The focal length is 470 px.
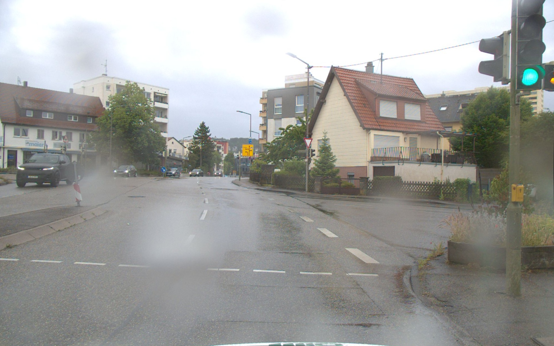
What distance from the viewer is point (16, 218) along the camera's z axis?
11203mm

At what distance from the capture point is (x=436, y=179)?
3160 centimetres

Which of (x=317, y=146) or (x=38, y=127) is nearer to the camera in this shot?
(x=317, y=146)

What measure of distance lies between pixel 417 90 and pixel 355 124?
8.21 meters

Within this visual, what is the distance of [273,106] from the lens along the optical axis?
6505 cm

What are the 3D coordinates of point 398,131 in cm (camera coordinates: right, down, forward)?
(856, -267, 3398)

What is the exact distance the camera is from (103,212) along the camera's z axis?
14216 millimetres

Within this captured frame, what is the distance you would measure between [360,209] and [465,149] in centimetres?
2673

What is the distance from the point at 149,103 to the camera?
74590 millimetres

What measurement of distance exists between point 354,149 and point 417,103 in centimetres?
635

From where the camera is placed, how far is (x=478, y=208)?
7.72 m

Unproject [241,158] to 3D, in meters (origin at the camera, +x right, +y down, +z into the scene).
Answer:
(-5.43, -1.51, 62.67)

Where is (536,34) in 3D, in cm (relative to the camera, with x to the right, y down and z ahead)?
(287, -146, 525)

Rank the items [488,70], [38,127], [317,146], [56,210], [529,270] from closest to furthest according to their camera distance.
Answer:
[488,70] < [529,270] < [56,210] < [317,146] < [38,127]

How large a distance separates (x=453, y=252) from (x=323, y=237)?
12.7ft

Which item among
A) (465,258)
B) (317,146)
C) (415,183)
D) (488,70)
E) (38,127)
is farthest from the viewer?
(38,127)

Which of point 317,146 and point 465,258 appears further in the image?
point 317,146

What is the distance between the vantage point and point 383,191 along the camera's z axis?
94.4 ft

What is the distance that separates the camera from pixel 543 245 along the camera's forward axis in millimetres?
6649

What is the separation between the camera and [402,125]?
34.4 meters

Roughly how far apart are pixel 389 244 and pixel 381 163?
22.2m

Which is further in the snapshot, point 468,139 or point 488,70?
point 468,139

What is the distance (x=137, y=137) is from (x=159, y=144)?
160 inches
